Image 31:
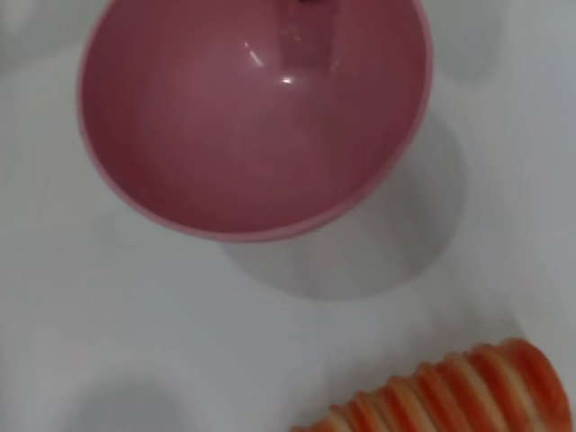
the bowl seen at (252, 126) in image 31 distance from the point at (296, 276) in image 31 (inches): 4
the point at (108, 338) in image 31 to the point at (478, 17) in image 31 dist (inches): 12
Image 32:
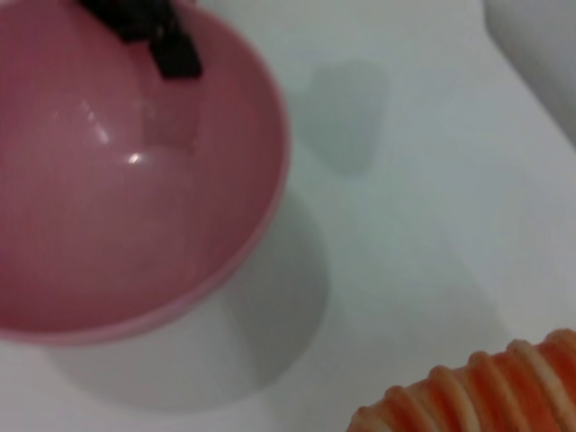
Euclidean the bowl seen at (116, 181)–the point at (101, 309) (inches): 3
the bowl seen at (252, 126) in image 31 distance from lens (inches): 12
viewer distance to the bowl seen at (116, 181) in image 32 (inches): 12
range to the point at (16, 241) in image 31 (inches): 13
